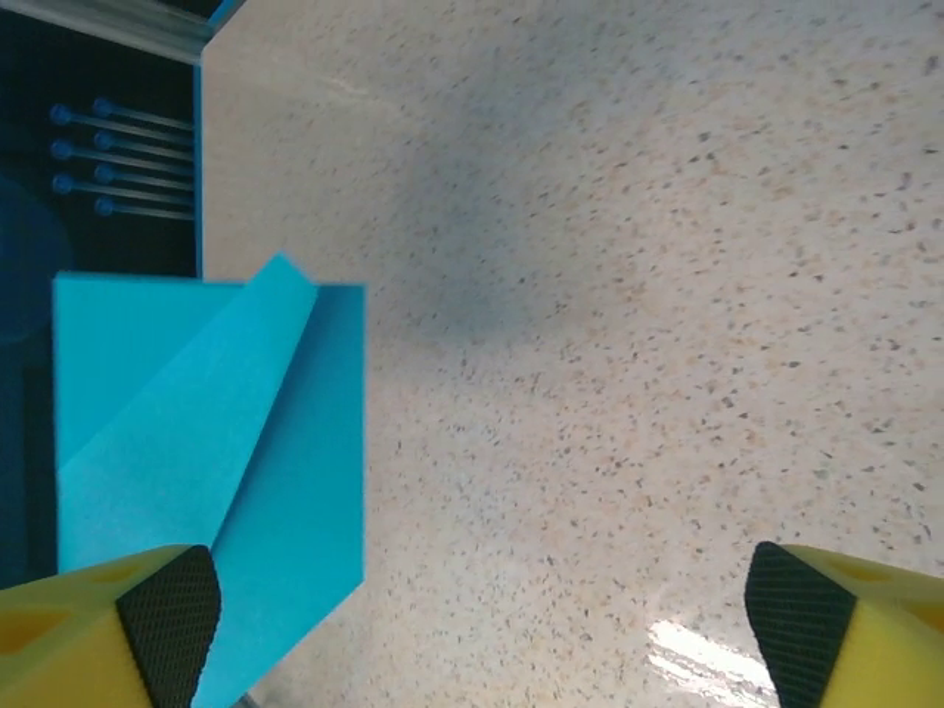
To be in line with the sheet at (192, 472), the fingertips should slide 8.6 cm to the left.
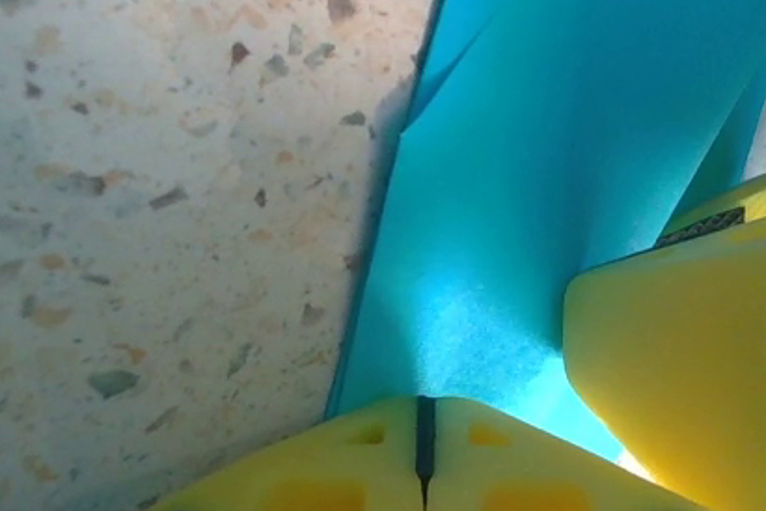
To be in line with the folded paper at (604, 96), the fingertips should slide 2.4 cm to the right.
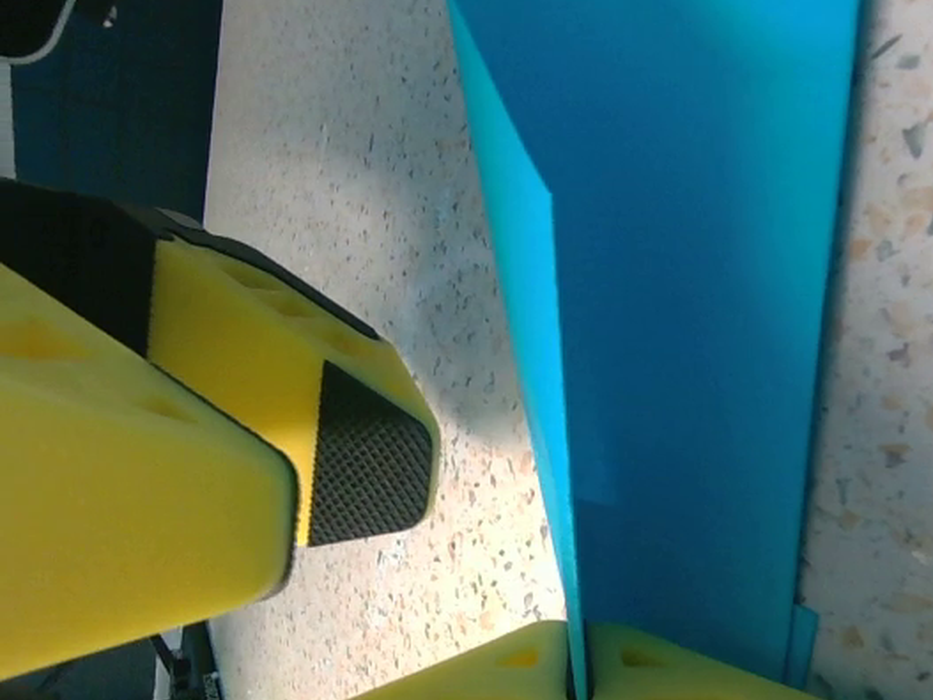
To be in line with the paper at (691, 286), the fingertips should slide 1.5 cm to the right.
